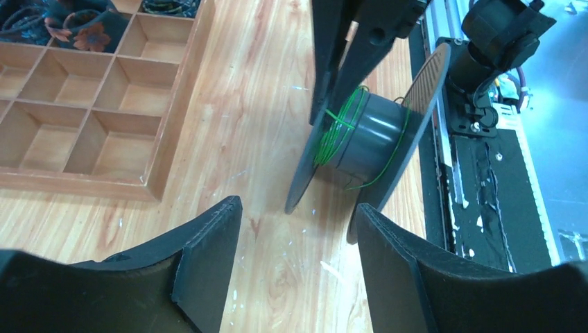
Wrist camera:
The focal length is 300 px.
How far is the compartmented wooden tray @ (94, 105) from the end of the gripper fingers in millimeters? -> 320
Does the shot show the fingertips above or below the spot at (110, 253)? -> above
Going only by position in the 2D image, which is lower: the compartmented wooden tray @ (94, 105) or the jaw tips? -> the jaw tips
